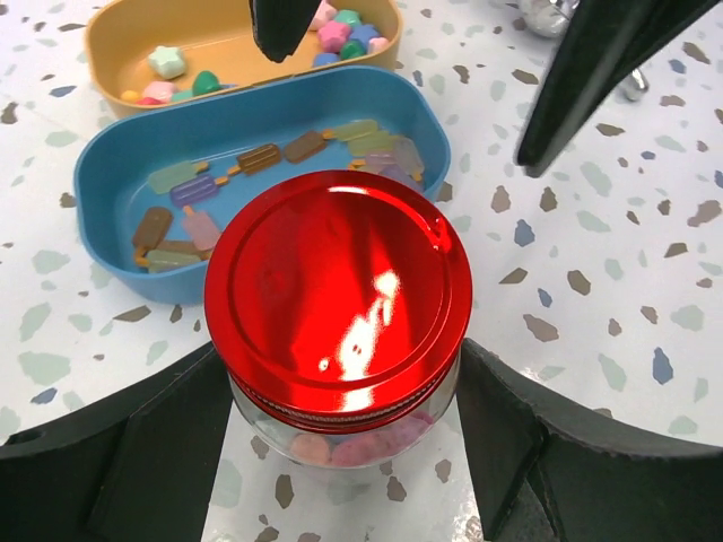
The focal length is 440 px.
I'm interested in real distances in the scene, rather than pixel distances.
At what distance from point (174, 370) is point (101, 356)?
0.143m

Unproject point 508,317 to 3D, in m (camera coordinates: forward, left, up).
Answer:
(0.242, -0.077, -0.024)

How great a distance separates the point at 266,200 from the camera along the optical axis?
0.360ft

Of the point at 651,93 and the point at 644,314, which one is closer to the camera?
the point at 644,314

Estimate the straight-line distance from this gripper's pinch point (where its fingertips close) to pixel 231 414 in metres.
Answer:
0.097

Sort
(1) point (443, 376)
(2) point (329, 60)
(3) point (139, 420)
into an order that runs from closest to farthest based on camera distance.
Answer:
(3) point (139, 420) < (1) point (443, 376) < (2) point (329, 60)

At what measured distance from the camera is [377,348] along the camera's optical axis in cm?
9.4

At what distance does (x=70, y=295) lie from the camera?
23.4cm

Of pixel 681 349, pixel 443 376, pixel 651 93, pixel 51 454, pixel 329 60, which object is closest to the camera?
pixel 51 454

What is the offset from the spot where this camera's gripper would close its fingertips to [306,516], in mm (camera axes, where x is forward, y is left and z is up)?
(48, 20, -84)

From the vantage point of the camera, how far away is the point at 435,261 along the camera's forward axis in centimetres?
10.3

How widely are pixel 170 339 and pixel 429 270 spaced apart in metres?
0.175

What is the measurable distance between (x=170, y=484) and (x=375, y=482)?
0.420 ft

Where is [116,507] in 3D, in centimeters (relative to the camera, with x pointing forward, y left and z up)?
(7.5, 4.3, -4.0)

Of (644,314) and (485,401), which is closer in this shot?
(485,401)

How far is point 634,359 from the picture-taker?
0.236 m

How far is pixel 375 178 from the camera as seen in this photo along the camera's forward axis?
0.113 m

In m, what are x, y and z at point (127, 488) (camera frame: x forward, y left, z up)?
(0.078, 0.043, -0.038)

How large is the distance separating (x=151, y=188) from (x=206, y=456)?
193mm

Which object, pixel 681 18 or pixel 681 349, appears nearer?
pixel 681 18

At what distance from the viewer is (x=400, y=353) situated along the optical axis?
9.3 centimetres

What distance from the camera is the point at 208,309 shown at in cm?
9.8

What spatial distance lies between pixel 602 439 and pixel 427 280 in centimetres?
4.7

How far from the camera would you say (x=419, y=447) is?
21.1 cm

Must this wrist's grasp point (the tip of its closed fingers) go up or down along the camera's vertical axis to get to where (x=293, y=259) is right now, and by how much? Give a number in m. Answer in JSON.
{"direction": "up", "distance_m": 0.028}

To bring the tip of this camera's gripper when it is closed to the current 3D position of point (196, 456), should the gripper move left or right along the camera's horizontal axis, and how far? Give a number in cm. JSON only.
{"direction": "left", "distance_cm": 3.5}

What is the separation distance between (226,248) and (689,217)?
29.7 cm
